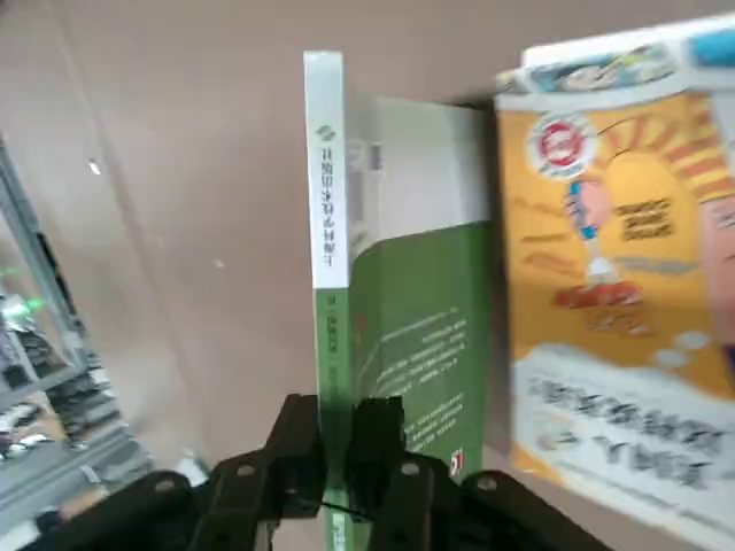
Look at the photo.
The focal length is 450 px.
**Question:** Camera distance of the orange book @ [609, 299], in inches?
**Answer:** 8.2 inches

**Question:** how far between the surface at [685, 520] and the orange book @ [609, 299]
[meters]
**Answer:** 0.122 meters

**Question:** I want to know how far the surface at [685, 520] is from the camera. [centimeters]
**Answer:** 22.2 centimeters

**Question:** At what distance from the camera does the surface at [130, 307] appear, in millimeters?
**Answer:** 916 millimeters

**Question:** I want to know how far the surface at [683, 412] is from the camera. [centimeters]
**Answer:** 20.4 centimeters

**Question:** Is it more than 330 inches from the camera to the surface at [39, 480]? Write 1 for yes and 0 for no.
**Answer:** 0

